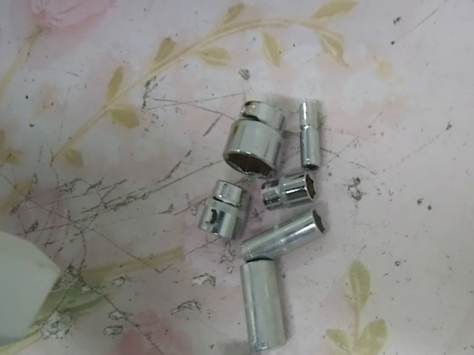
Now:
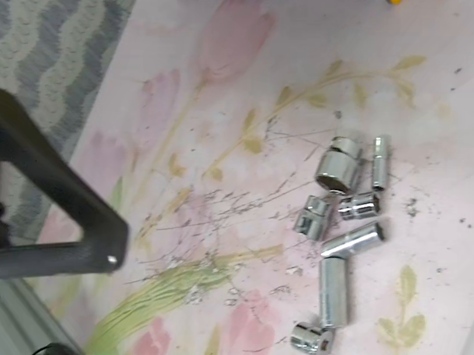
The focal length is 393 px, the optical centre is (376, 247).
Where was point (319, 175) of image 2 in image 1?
[230, 153]
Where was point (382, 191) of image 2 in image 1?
[316, 170]
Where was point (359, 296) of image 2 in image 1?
[297, 305]
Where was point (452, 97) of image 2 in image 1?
[392, 52]
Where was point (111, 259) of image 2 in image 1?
moved
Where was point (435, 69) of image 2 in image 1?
[368, 18]
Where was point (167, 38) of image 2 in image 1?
out of view
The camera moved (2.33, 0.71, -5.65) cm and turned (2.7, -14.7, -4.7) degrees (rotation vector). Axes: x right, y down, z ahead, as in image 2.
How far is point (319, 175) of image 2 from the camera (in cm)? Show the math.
In image 1: (230, 153)
Lens distortion: small, but non-square pixels can throw off triangulation
Estimated depth ≈ 29.1 cm
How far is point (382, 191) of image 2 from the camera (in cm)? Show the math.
In image 1: (316, 170)
Lens distortion: small, but non-square pixels can throw off triangulation
Estimated depth ≈ 29.9 cm
